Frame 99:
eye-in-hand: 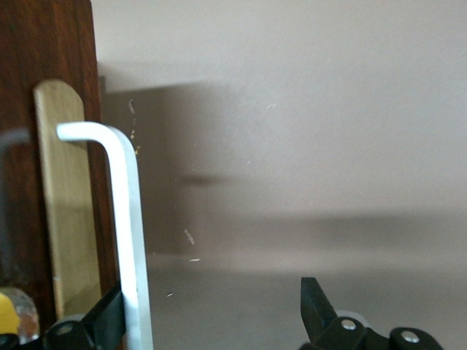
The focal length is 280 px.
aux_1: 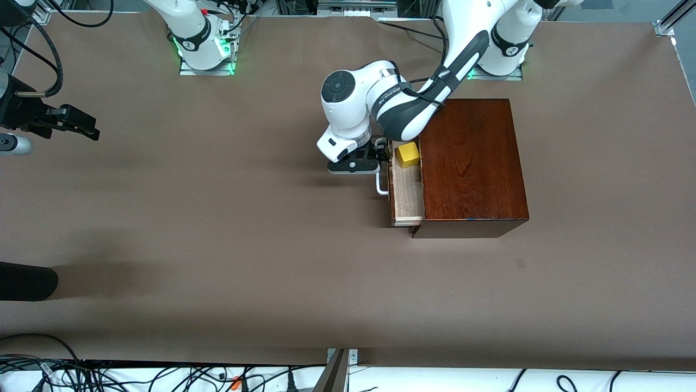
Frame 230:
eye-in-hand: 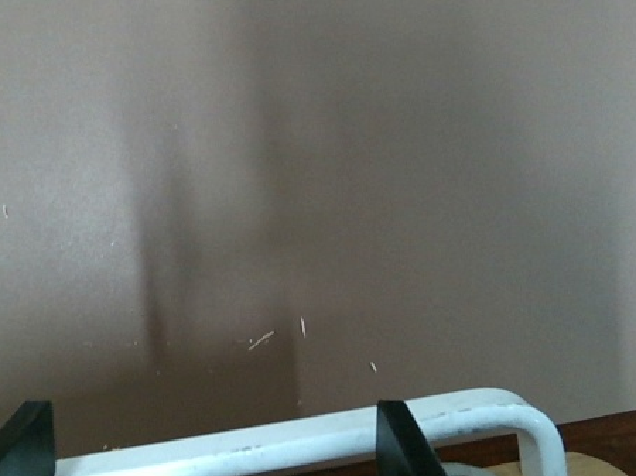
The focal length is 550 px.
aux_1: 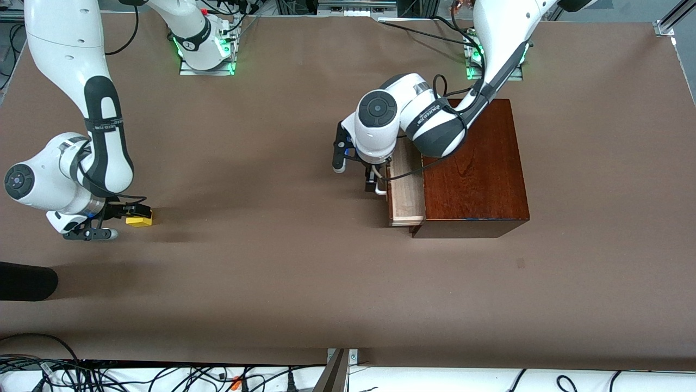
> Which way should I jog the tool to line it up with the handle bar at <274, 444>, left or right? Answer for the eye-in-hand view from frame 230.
right
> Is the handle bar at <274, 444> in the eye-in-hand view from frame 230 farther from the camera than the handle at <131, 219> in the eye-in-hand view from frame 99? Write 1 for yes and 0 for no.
1
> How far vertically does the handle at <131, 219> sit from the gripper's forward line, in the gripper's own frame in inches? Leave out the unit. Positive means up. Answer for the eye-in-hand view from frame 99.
+1.9
